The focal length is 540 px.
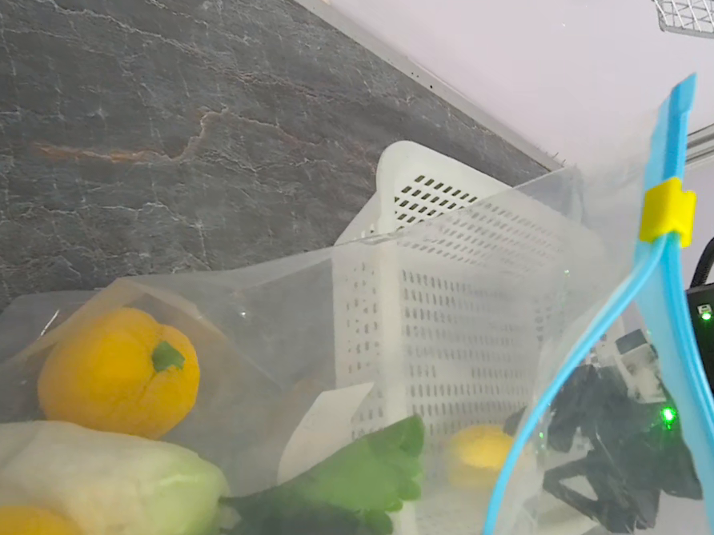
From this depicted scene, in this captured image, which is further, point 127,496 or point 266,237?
point 266,237

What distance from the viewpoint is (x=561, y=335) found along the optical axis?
119mm

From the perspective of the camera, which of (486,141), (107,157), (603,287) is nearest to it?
(603,287)

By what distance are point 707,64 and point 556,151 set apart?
241 mm

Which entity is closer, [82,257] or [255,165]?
[82,257]

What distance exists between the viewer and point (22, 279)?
31.4 cm

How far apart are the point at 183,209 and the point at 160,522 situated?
206 mm

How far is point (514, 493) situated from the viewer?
0.304 feet

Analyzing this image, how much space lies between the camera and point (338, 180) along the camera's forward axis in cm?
47.0

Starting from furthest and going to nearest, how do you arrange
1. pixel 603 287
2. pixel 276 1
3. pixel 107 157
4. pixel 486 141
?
pixel 486 141
pixel 276 1
pixel 107 157
pixel 603 287

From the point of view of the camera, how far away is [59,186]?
33.5 centimetres

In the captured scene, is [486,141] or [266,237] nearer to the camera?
[266,237]

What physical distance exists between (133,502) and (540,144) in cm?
70.8

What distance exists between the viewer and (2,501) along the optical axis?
22.4 cm

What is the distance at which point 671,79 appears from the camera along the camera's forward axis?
2.065 ft

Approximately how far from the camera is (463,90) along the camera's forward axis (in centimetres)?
66.2

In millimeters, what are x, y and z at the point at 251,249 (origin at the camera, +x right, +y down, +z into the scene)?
(-68, -11, 399)

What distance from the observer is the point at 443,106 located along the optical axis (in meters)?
0.599

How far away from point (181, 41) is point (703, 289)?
38.2 cm

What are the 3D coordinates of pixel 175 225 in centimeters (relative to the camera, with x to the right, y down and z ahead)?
(-10.8, -2.4, 37.1)

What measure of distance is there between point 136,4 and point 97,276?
6.87 inches

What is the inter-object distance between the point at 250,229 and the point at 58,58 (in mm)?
138

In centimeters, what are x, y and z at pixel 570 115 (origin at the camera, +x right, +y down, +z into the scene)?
(29.6, -19.6, 70.3)
